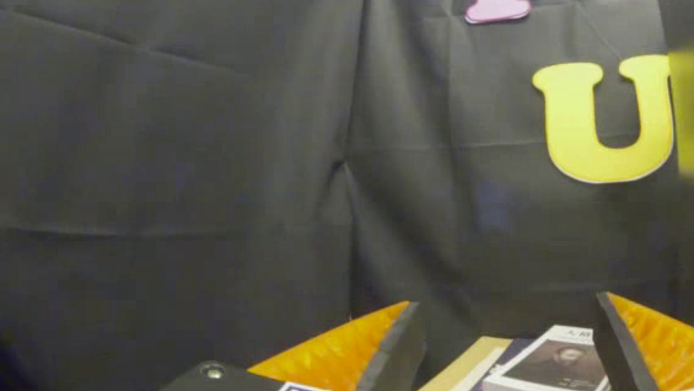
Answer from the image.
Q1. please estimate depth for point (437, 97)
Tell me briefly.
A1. It's 40.3 inches away.

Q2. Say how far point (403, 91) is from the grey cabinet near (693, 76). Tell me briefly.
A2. That's roughly 31.4 inches.

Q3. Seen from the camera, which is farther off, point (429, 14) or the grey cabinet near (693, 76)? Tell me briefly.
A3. That's point (429, 14).

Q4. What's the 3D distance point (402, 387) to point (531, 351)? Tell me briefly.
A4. Somewhere around 25.1 inches.

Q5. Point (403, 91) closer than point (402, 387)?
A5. no

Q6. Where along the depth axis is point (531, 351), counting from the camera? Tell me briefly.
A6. That's 24.6 inches.

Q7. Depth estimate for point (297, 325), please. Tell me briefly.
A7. Roughly 37.4 inches from the viewpoint.

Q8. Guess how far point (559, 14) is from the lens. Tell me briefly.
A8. About 32.0 inches.

